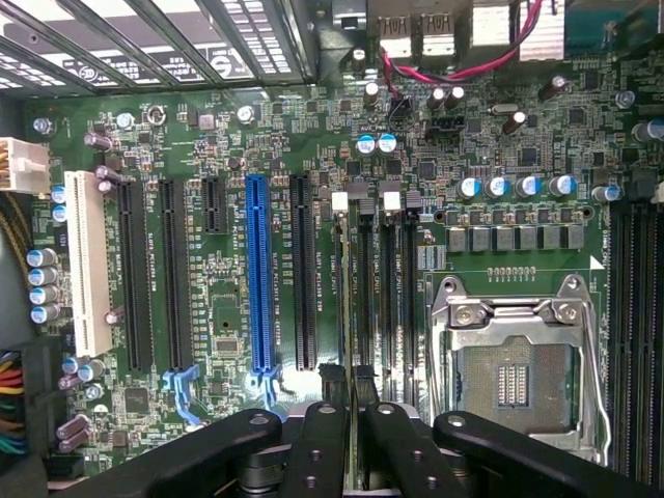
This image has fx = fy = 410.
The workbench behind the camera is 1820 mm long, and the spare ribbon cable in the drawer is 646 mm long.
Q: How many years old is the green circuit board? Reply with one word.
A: Unknown
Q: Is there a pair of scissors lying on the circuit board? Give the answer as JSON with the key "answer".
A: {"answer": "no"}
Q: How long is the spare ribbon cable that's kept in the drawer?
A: 646 mm
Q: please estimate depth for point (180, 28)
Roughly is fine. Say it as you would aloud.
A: fourteen centimetres
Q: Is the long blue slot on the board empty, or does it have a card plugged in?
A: It's empty
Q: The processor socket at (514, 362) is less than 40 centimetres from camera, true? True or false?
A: true
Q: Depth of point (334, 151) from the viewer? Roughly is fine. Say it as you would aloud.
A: nineteen centimetres
